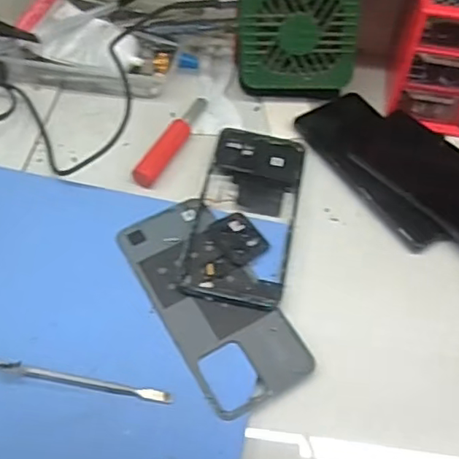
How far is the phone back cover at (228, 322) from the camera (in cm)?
40.8
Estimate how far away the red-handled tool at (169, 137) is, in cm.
49.0
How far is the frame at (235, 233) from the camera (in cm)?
45.1
